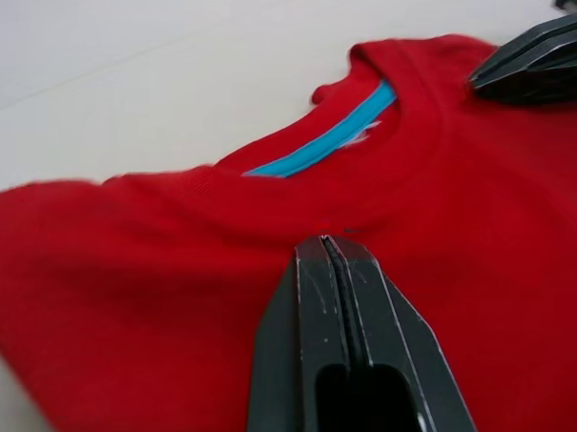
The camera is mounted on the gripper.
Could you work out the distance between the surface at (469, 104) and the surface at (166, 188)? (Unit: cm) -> 12.8 cm or so.
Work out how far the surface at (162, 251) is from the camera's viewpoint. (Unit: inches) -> 4.0 in or so.
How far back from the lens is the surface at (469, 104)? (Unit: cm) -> Its depth is about 15.9 cm.
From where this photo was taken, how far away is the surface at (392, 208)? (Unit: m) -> Somewhere near 0.119 m.
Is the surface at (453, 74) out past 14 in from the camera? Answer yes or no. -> No
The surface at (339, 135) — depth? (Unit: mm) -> Roughly 145 mm.
